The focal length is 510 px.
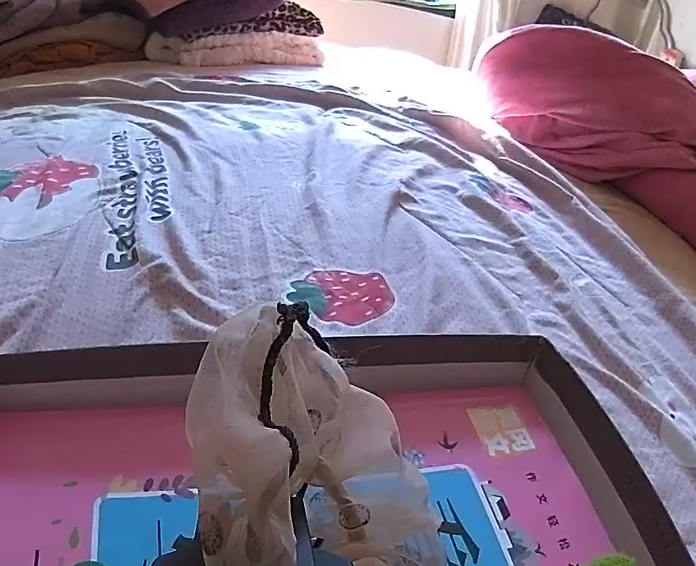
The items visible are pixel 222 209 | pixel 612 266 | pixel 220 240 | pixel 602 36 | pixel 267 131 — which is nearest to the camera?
pixel 220 240

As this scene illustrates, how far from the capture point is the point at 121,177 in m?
0.403

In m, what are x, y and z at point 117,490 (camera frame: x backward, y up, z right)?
(-0.177, -0.083, -0.093)

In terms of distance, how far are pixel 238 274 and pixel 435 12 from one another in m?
2.870

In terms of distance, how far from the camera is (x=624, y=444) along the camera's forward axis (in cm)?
21.8

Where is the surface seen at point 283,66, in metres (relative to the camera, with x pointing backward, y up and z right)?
(-1.019, 0.470, -0.118)

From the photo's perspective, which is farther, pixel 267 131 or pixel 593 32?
pixel 593 32

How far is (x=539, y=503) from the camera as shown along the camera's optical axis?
0.214 m

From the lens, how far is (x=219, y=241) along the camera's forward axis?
351 millimetres

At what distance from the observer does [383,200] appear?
45.2 cm

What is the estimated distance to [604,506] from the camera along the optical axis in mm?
215

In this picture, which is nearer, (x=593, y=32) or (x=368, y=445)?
(x=368, y=445)

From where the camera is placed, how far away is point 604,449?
0.750ft

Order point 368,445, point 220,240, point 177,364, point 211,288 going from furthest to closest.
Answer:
point 220,240 → point 211,288 → point 177,364 → point 368,445

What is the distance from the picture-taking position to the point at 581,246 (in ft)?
1.575

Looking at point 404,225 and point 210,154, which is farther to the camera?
point 210,154

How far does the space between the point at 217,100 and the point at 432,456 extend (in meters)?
0.562

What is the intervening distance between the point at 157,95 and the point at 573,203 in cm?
54.0

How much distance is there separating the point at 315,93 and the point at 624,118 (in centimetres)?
46.6

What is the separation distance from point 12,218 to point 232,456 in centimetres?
35.0

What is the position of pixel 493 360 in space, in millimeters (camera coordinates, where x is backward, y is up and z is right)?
(-276, -40, 83)

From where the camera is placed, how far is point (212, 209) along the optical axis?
1.268ft

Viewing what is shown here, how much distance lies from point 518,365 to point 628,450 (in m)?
0.084
